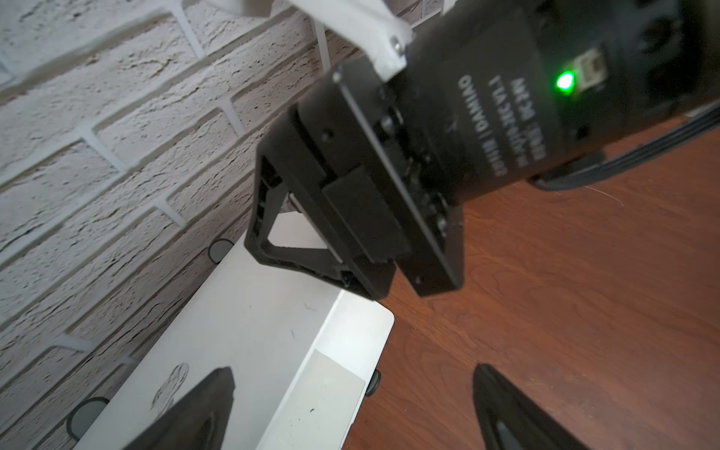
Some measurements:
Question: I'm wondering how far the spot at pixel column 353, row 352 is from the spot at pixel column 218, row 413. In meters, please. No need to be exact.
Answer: Approx. 0.24m.

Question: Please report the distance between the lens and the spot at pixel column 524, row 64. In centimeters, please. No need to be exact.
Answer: Approx. 6cm.

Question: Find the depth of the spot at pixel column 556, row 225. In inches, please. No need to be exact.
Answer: Approx. 16in.

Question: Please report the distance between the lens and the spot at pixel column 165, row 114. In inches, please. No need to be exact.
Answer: Approx. 11in.

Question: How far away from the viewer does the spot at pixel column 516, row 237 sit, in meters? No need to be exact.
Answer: Approx. 0.40m.

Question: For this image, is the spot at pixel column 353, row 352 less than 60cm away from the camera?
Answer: Yes.

